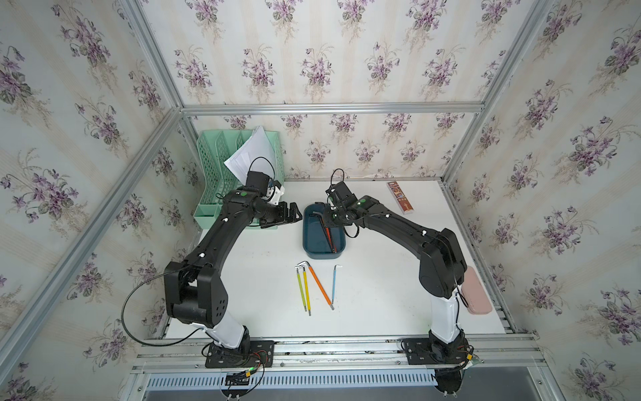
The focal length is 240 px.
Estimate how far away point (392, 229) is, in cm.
57.8
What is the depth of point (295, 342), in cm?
77.9
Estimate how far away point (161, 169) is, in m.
0.88
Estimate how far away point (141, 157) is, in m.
0.75
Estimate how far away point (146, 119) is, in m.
0.81
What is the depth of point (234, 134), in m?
1.05
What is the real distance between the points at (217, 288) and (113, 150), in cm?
54.2
